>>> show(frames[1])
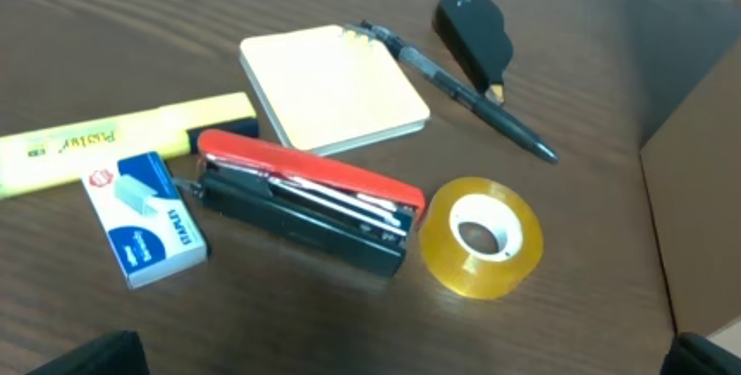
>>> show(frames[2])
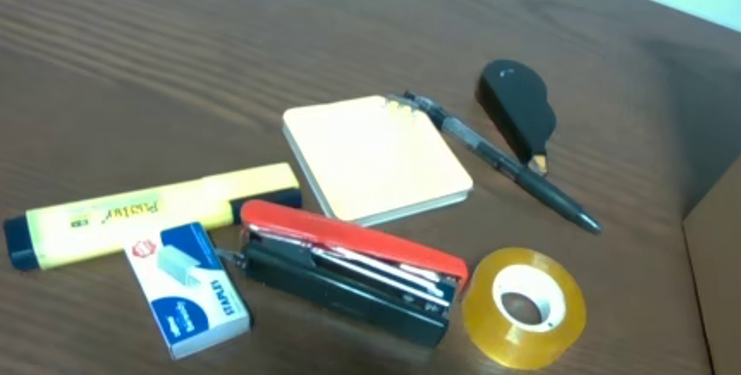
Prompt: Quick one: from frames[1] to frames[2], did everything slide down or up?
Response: down

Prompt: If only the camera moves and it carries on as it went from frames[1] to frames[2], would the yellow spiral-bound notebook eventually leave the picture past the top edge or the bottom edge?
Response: the bottom edge

